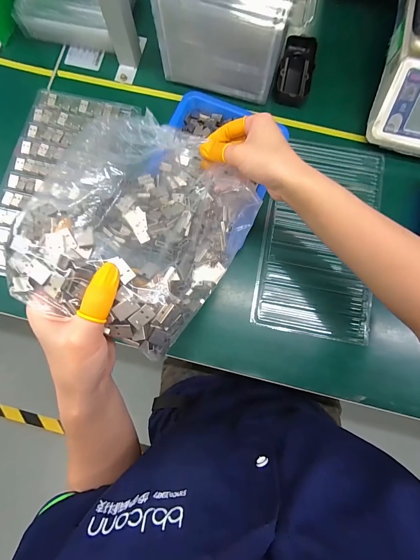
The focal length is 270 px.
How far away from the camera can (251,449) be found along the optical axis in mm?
240

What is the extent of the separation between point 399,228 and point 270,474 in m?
0.246

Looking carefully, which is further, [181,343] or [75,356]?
[181,343]

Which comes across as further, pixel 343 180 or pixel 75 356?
pixel 343 180

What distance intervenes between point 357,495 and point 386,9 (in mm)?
672

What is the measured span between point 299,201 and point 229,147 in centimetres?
9.2

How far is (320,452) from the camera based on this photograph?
23.4 centimetres

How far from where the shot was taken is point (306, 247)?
48.5cm

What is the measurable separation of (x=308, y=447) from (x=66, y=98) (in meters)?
0.555

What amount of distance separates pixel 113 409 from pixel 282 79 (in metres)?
0.535

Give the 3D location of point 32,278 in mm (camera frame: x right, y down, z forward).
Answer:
(-129, -1, 199)

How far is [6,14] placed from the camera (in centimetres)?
44.7

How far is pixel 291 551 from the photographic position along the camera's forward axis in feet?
0.515

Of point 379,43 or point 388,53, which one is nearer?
point 388,53

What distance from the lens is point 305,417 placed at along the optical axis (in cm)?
31.7

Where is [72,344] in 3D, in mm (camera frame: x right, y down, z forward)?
(-96, 45, 191)

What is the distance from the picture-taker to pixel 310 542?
0.162 meters

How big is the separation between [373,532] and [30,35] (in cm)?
74.3

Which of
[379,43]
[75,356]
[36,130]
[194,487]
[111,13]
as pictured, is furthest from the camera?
[379,43]

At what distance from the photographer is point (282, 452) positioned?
0.231m

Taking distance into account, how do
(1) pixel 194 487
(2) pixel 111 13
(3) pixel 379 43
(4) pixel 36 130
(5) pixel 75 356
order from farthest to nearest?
(3) pixel 379 43, (4) pixel 36 130, (2) pixel 111 13, (1) pixel 194 487, (5) pixel 75 356

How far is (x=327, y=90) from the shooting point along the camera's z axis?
1.637 ft

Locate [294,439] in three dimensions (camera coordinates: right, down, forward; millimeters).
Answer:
(76, 145, 249)
